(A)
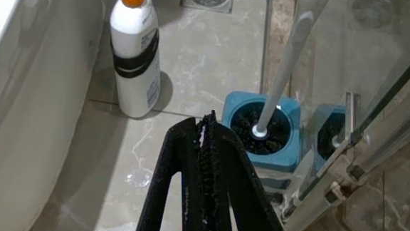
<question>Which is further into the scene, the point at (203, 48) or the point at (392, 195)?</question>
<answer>point at (203, 48)</answer>
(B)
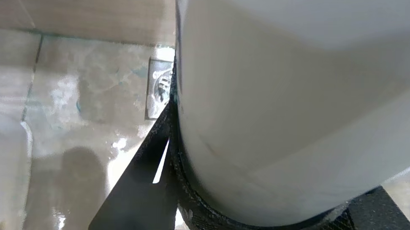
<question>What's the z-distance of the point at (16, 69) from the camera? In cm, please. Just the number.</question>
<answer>42.5</answer>
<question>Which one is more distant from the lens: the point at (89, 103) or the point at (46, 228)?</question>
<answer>point at (89, 103)</answer>
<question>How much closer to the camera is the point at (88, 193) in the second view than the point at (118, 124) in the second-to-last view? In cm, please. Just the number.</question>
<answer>31.2</answer>
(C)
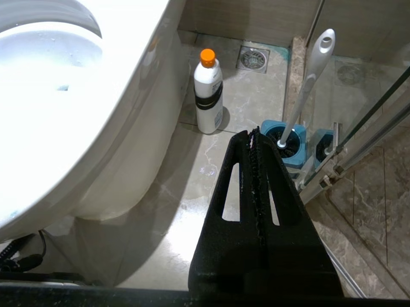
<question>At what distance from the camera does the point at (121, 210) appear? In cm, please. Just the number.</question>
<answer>63.0</answer>
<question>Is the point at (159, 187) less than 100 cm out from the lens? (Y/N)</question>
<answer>Y.</answer>
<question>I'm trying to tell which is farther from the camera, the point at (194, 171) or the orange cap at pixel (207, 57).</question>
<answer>point at (194, 171)</answer>
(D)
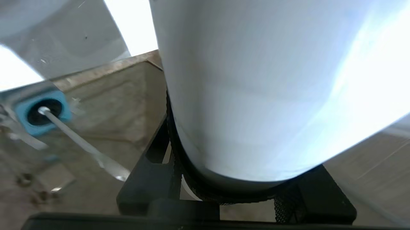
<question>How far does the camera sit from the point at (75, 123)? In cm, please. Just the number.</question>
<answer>54.3</answer>
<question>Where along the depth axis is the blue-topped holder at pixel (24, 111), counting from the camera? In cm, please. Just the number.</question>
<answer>40.3</answer>
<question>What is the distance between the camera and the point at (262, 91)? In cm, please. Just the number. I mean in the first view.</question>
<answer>73.6</answer>
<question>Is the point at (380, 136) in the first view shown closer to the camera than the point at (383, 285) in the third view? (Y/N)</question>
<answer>Y.</answer>
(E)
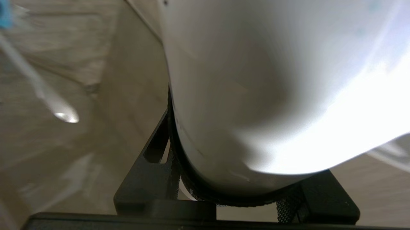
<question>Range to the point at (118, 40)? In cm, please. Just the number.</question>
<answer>52.1</answer>
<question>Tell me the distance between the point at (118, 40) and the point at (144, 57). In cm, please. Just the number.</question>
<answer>9.0</answer>
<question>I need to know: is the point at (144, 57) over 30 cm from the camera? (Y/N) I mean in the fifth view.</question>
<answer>Y.</answer>
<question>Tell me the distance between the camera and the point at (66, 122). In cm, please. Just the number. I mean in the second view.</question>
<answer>41.4</answer>
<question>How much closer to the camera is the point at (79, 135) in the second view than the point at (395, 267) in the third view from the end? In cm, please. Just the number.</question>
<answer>11.7</answer>
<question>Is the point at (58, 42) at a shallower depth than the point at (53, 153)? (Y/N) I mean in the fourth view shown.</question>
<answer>Y.</answer>
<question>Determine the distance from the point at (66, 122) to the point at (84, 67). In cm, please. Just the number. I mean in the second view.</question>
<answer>9.6</answer>
